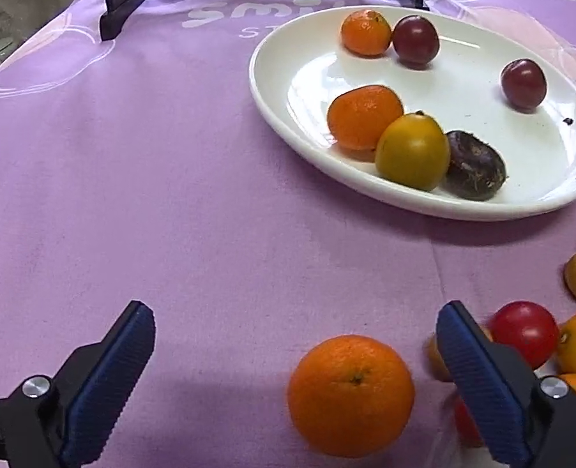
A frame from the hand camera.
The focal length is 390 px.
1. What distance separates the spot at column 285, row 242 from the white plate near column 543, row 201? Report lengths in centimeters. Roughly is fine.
13 centimeters
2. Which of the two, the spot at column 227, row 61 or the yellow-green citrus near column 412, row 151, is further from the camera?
the spot at column 227, row 61
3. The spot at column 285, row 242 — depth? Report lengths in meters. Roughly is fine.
0.19 meters
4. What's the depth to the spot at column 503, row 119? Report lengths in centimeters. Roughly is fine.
25 centimeters
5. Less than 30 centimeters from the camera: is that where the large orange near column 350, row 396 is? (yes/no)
yes
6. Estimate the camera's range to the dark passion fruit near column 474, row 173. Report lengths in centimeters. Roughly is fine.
18 centimeters
